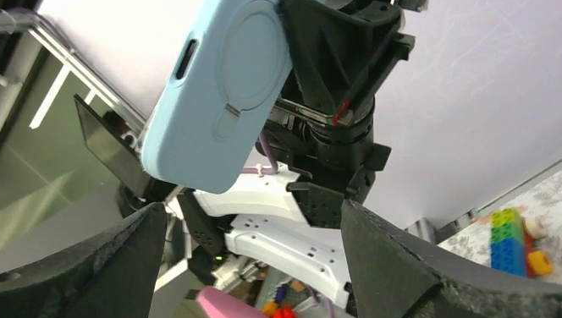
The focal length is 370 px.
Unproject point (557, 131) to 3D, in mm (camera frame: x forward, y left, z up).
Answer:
(673, -482, 48)

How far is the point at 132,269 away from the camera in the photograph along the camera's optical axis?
10.6 centimetres

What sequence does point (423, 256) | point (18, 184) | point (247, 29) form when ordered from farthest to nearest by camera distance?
point (18, 184) > point (247, 29) > point (423, 256)

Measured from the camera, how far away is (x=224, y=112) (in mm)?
178

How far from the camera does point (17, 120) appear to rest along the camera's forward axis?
2.926 metres

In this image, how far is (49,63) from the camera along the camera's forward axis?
8.749 feet

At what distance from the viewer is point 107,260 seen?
8.8 centimetres

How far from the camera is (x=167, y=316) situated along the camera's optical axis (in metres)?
2.305

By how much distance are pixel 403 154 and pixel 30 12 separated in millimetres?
851

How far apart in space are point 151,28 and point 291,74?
619mm

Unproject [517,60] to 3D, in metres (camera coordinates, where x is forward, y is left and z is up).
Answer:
(0.643, -0.396, 0.166)

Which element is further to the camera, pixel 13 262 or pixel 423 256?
pixel 13 262

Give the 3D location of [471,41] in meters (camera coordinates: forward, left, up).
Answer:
(0.646, -0.323, 0.201)

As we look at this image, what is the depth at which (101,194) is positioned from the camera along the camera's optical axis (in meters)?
2.355

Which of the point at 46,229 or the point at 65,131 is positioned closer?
the point at 46,229

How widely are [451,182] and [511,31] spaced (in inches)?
11.20

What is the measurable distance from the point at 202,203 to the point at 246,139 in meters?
0.336

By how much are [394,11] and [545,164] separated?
0.596 metres

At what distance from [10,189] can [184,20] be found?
3.472 metres

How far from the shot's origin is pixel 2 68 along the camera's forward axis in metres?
2.540

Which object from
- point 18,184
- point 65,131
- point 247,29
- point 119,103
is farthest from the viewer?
point 18,184

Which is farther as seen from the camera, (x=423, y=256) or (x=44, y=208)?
(x=44, y=208)

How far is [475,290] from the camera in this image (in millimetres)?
63
